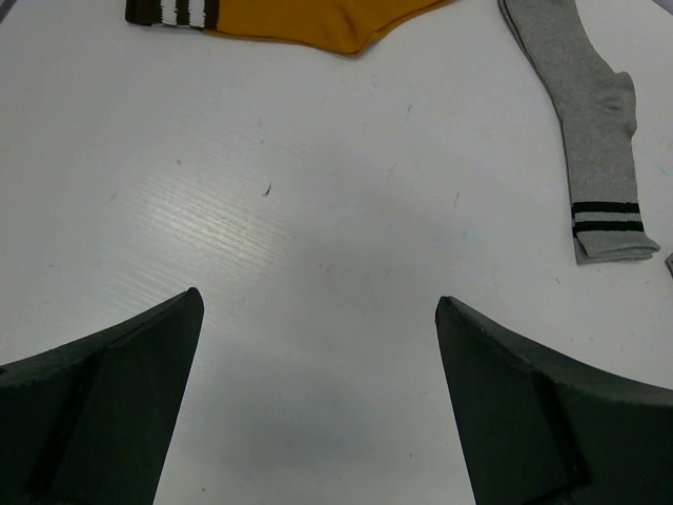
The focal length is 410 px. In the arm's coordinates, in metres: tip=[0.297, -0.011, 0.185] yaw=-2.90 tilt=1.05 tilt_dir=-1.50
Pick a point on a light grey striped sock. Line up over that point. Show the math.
Light grey striped sock: pixel (592, 97)
Where the gripper would land: (267, 309)
Error right in the picture ~ 0.308 m
Error up in the picture ~ 0.209 m
Picture right, in the arm's axes = (cos(yaw), sin(yaw)) = (cos(-2.90), sin(-2.90)) = (-0.971, -0.239)
Picture up, in the arm's axes = (-sin(yaw), cos(yaw)) = (0.239, -0.971)
Move = error right * picture right + error up * picture up = 0.308 * (-0.971, -0.239) + 0.209 * (0.239, -0.971) = (-0.249, -0.277) m
Goal = tip + move = (0.297, -0.011) + (-0.249, -0.277) = (0.048, -0.288) m
Length of the move = sqrt((-0.249)**2 + (-0.277)**2) = 0.372 m
Lined up to begin with (within 0.02 m)? 0.372 >= 0.02, so no
